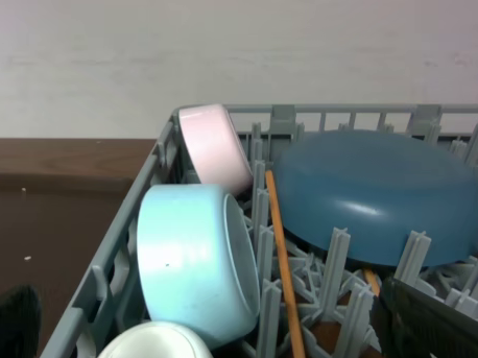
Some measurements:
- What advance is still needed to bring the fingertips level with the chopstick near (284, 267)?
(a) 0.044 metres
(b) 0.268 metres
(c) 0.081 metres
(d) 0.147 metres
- d
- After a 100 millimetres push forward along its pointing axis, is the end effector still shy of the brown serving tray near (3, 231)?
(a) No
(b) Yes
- b
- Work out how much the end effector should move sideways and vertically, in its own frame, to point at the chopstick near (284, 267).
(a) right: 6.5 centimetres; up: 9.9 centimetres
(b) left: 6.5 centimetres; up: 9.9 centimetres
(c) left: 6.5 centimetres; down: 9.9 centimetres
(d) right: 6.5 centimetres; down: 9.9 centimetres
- d
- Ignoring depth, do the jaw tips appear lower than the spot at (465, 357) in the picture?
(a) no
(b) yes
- a
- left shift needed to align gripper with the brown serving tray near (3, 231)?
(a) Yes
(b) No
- a
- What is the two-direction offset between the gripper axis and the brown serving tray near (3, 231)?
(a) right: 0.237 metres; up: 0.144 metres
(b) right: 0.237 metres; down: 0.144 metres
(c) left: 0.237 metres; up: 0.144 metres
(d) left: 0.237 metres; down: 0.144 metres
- d
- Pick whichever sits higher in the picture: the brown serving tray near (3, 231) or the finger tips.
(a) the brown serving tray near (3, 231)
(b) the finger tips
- a
